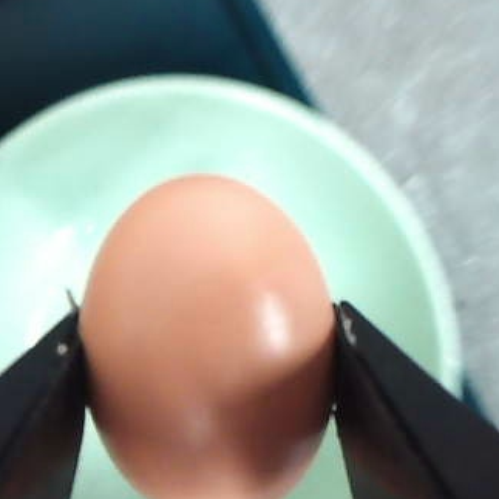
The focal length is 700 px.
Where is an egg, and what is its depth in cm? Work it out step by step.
Position in the image: (207, 311)
Opposite edges: (85, 349), (332, 349)
Span in pixels = 332 − 85 = 247 px
Real span ≈ 3.8 cm
Distance from the camera = focal length × real span ÷ span in pixels = 700 × 3.8 ÷ 247 = 10.8 cm
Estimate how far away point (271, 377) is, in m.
0.10
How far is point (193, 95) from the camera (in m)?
0.18
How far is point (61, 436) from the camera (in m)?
0.10
